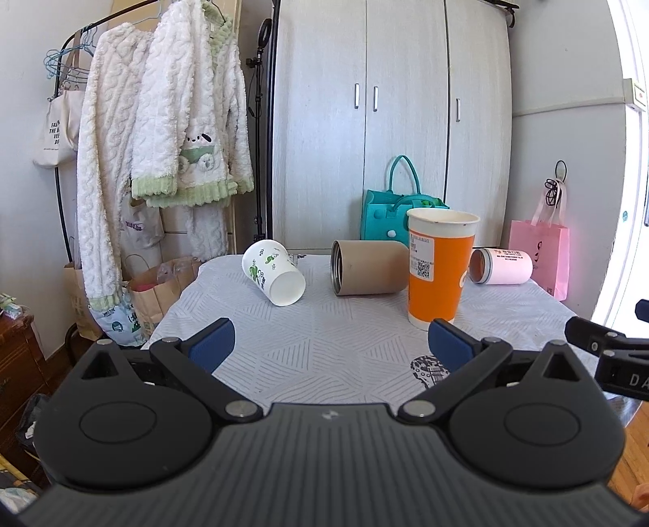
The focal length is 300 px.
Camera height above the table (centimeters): 19.3
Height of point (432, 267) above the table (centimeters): 8.2
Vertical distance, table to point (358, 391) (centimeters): 0.0
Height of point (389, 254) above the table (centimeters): 6.2
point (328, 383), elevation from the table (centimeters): 0.0
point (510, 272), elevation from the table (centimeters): 3.0
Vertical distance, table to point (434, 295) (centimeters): 4.9
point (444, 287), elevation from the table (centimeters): 6.0
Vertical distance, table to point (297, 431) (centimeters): 14.2
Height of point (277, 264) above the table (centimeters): 5.1
